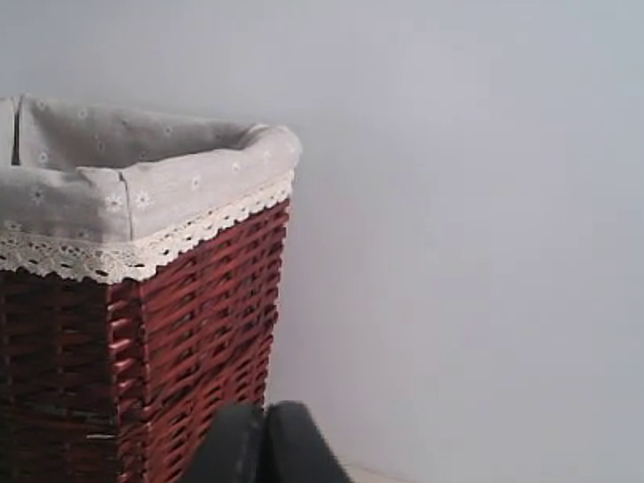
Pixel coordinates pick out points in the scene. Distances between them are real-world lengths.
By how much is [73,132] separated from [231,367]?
0.883ft

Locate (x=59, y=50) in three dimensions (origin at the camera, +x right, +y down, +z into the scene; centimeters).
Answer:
(-25.4, -18.6, 74.6)

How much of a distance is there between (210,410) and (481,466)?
0.981 ft

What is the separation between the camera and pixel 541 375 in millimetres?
700

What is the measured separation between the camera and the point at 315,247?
28.67 inches

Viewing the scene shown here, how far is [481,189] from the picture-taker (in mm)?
659

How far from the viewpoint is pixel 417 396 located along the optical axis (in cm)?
74.8

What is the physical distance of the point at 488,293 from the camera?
2.259 ft

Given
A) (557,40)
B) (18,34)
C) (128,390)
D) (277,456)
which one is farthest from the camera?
(18,34)

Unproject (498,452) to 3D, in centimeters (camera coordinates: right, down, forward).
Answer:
(16.1, 19.4, 74.1)

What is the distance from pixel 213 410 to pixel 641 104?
15.28 inches

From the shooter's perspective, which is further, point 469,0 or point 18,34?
point 18,34

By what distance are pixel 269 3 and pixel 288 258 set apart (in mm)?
231

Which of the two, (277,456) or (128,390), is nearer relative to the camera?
(277,456)

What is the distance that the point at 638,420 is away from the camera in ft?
2.244

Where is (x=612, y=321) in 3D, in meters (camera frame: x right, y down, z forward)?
(0.235, 0.065, 0.662)

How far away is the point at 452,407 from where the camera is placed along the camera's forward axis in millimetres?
740

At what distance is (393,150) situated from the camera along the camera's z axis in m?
0.671

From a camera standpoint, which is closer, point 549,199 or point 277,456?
point 277,456

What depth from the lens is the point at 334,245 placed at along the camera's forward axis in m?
0.721

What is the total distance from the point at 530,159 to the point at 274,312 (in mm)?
240

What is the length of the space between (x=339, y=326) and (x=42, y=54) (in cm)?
39.4

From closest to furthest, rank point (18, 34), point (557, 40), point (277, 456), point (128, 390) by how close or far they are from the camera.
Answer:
point (277, 456), point (128, 390), point (557, 40), point (18, 34)
